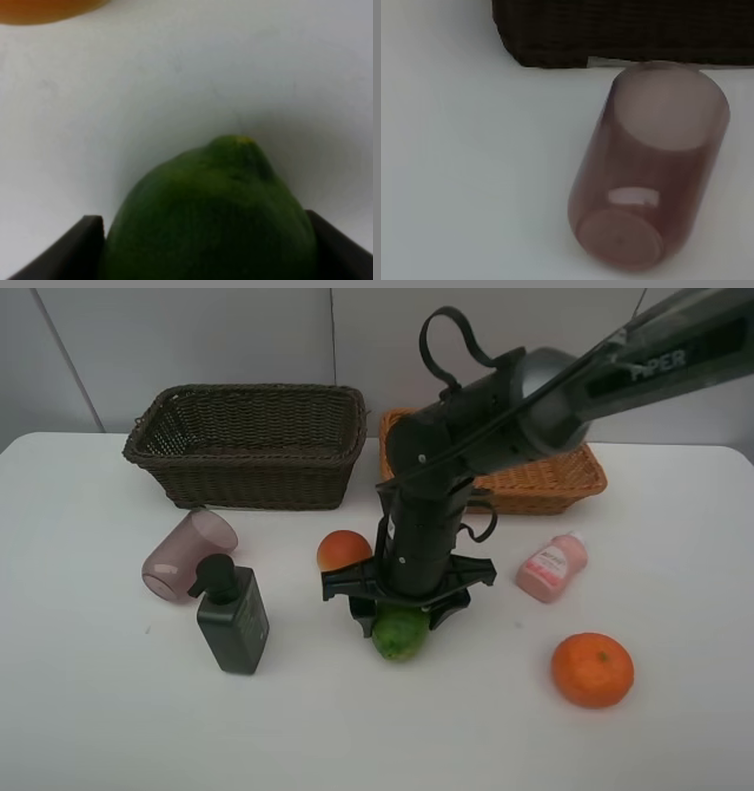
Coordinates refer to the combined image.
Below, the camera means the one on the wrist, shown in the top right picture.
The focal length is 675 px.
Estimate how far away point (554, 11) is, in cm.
45.0
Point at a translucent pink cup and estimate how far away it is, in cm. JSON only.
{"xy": [647, 165], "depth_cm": 35.4}
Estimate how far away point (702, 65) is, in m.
0.50
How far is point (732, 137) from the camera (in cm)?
45.9
